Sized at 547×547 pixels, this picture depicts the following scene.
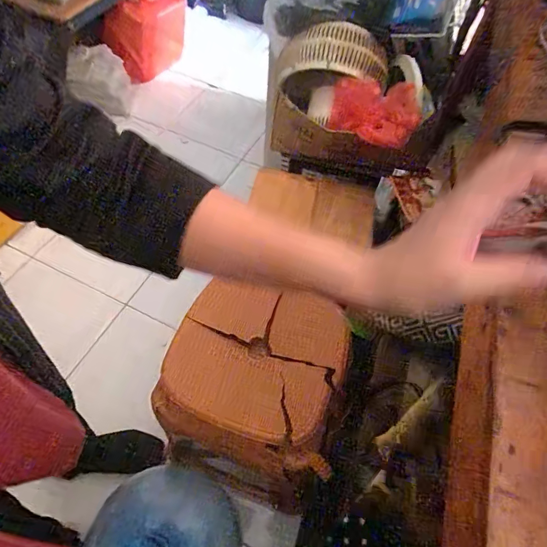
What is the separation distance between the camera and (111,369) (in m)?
1.226

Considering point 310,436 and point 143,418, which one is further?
point 143,418

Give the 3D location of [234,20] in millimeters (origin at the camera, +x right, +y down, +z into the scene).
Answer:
(-223, -1443, 2189)

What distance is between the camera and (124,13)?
157.3cm

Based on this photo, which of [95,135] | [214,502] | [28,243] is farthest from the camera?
[28,243]

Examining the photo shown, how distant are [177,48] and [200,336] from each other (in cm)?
167.1

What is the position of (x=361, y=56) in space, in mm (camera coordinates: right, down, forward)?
(174, -429, 758)

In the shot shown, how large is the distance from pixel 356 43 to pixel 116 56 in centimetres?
143.2

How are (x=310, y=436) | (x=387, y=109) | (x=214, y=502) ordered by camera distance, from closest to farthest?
(x=310, y=436) < (x=214, y=502) < (x=387, y=109)

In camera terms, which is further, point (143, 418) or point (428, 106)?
point (143, 418)

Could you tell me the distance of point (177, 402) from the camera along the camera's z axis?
0.611m

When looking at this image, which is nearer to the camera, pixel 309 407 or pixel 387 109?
pixel 309 407

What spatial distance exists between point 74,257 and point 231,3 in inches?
63.82

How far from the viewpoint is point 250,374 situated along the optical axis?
0.657 metres

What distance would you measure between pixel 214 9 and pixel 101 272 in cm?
175.8

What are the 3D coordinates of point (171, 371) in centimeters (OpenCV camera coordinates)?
(-17.1, 16.4, 64.3)

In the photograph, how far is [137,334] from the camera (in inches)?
49.37

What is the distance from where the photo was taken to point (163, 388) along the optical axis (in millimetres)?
623

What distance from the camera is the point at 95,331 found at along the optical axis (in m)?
1.258

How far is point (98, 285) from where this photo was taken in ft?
4.249

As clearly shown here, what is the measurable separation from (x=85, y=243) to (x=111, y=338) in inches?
40.63

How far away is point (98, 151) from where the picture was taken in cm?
27.3

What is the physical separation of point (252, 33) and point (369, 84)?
5.999ft
